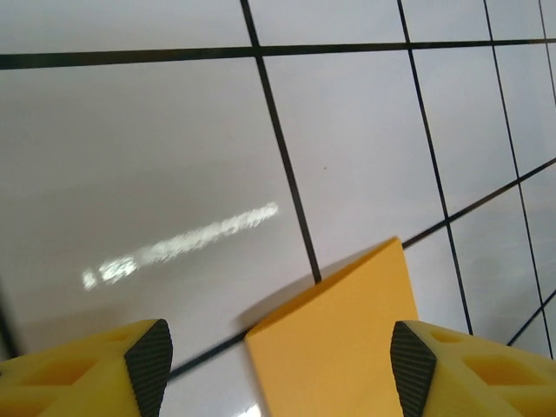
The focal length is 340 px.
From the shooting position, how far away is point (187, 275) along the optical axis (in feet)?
0.37

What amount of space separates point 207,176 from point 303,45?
0.07 m

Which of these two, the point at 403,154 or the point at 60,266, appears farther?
the point at 403,154

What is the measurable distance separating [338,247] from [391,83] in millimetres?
91

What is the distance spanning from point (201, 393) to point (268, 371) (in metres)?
0.03

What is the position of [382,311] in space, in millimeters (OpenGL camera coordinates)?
(50, -48, -161)

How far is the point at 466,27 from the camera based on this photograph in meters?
0.22

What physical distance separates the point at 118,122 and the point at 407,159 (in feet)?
0.46

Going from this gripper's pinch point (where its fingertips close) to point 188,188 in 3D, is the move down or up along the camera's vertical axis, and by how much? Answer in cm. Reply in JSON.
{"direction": "up", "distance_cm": 4.2}

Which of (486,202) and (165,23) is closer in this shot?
(165,23)

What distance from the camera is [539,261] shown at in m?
0.26

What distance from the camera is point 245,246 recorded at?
125 mm

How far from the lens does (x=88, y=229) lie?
9.8 cm

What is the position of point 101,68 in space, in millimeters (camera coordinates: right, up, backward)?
(-52, 43, -102)

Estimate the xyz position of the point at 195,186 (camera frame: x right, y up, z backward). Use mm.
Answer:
(-27, 8, -116)

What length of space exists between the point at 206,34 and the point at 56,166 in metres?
0.07

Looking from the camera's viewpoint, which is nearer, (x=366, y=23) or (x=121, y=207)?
(x=121, y=207)

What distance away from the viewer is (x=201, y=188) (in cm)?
11.7

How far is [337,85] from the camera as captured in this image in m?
0.15

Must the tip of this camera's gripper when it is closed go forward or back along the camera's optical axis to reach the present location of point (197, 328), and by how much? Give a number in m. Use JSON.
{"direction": "forward", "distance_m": 0.020}

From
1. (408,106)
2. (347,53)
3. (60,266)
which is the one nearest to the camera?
(60,266)

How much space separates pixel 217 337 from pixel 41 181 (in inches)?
2.84

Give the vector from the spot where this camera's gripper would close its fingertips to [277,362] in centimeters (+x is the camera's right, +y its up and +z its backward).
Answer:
(-0.1, -2.4, -3.6)

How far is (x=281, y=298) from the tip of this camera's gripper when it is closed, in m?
0.04

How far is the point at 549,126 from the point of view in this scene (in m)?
0.29

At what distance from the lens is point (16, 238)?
0.291ft

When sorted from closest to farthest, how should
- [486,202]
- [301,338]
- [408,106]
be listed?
[301,338]
[408,106]
[486,202]
